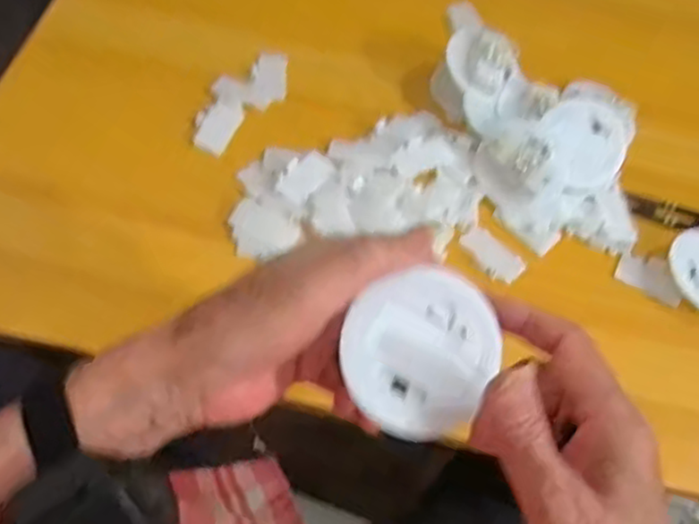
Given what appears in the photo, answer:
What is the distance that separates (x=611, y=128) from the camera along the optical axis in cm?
53.9

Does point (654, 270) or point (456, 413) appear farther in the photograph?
point (654, 270)

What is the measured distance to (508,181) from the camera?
0.520 meters

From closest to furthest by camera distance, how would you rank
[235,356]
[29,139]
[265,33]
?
[235,356]
[29,139]
[265,33]

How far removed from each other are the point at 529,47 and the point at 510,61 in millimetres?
122

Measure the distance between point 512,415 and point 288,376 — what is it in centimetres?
10.4

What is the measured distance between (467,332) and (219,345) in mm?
102

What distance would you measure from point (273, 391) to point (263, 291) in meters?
0.056

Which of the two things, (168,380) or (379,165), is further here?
(379,165)

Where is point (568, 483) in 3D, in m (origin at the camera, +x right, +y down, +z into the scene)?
(0.079, 0.079, 0.258)

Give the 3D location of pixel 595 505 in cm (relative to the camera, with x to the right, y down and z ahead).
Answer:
(8.7, 8.6, 25.5)

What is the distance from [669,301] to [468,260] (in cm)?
14.4

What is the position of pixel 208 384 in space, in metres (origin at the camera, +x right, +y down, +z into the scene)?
(-0.055, 0.048, 0.278)

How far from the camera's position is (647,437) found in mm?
273

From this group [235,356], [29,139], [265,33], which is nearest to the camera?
[235,356]

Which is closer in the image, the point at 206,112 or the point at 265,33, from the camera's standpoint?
the point at 206,112

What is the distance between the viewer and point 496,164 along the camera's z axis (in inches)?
20.55

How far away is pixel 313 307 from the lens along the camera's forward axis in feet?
0.906

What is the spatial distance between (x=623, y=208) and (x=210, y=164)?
0.307 meters

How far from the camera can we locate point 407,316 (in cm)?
29.3

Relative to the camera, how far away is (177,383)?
0.275 m

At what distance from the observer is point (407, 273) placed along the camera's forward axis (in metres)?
0.292

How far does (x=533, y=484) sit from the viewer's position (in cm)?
26.1
